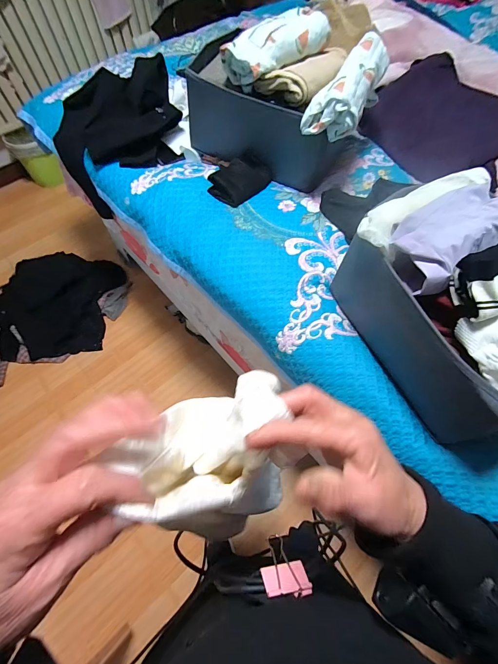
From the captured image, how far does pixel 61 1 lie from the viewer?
60.58 inches

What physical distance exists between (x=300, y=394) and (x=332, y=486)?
0.061m

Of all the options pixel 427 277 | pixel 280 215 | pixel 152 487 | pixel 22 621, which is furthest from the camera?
pixel 280 215

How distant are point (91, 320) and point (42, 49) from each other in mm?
1438

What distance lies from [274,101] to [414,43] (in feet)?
1.894

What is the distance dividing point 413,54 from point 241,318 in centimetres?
94.5

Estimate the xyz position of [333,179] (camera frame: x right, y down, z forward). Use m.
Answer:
(0.219, -0.395, 0.808)

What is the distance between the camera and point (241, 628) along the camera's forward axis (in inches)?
12.04

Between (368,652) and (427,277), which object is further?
(427,277)

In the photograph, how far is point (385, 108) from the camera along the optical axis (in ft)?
2.994

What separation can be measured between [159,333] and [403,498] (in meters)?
1.343

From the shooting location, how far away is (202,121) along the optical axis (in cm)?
78.8

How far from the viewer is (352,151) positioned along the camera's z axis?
855 mm

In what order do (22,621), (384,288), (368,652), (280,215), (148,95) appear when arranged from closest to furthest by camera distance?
(22,621) < (368,652) < (384,288) < (280,215) < (148,95)

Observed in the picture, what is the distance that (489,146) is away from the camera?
2.532 feet

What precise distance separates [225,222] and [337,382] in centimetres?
44.3

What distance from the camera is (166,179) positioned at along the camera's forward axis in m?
0.799

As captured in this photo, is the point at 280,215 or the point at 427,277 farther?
the point at 280,215

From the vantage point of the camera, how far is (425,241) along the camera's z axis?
0.436 meters

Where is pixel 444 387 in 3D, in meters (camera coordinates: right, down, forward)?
(0.291, 0.083, 0.466)

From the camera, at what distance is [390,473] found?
0.662 ft

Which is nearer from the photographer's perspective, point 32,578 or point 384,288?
point 32,578

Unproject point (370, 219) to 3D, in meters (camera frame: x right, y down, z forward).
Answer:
(0.190, -0.176, 0.490)
